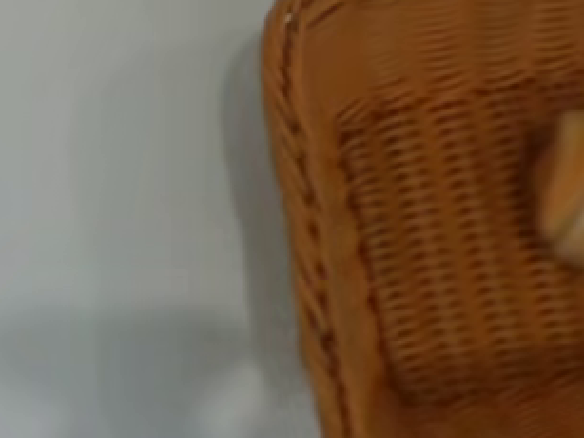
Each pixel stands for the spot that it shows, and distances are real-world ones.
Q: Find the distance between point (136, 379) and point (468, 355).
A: 13.9 cm
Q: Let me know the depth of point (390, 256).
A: 48.6 cm
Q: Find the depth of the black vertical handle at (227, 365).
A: not visible
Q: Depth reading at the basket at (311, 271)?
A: 39.8 cm
